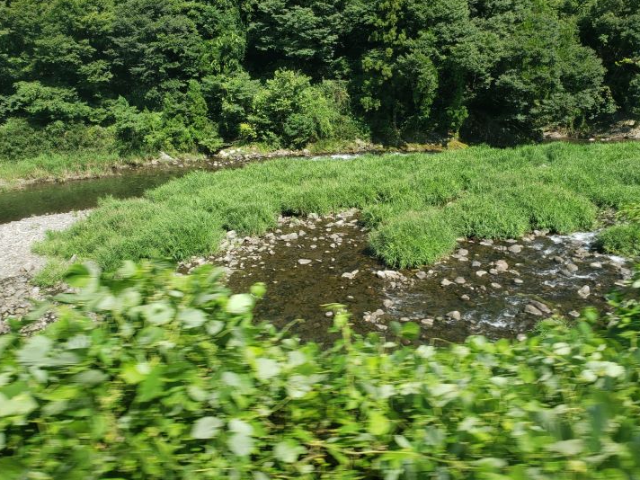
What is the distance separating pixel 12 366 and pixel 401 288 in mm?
8793

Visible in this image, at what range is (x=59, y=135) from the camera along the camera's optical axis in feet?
104

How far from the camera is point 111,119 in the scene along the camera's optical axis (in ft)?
110

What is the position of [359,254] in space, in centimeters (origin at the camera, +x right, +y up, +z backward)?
(102, -39, -1194)

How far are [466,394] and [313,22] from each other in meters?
35.4

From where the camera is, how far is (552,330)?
2665 mm

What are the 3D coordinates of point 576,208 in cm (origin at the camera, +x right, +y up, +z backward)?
(705, 85, -1266)

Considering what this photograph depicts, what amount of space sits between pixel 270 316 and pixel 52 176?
2311 centimetres

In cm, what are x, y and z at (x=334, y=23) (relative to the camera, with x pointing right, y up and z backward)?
(108, 1584, -3365)

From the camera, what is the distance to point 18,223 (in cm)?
1709

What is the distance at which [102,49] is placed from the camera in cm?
3407

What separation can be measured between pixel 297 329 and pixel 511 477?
24.1ft

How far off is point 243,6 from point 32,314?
1587 inches

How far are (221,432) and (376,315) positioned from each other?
7.46 metres

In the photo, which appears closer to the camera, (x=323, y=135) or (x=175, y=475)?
(x=175, y=475)

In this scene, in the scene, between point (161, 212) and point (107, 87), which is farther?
point (107, 87)

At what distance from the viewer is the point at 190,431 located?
1.53 meters

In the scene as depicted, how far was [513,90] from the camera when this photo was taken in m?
29.3

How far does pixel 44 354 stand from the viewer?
1518 mm

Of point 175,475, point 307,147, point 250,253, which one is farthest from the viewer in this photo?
point 307,147

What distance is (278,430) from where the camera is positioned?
5.80 ft

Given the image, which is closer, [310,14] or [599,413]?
[599,413]

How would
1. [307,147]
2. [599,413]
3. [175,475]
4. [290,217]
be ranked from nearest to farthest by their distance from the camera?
[599,413], [175,475], [290,217], [307,147]
